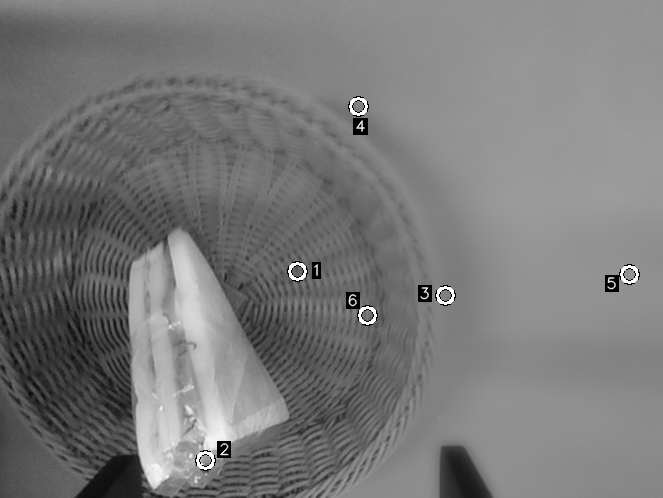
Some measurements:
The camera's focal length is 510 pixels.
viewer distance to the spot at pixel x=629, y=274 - 13.6 inches
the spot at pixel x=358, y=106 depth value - 13.6 inches
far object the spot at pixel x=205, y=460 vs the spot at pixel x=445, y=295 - The spot at pixel x=445, y=295
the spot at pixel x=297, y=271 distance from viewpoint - 13.7 inches
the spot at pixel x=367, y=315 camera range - 13.8 inches
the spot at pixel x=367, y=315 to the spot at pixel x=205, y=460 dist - 5.5 inches
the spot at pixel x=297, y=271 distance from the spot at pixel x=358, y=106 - 4.6 inches
